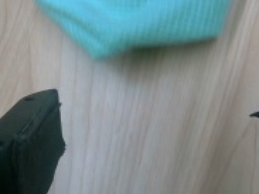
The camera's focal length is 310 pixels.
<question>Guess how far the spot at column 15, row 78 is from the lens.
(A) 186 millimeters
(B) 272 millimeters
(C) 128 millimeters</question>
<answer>(A)</answer>
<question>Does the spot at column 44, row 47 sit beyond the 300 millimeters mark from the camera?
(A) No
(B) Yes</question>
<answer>(A)</answer>
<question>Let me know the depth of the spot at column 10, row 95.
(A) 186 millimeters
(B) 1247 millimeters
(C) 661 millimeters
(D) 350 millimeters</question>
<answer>(A)</answer>
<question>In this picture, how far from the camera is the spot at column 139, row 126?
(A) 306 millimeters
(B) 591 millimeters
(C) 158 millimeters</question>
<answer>(C)</answer>
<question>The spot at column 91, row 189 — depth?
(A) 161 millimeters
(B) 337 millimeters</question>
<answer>(A)</answer>
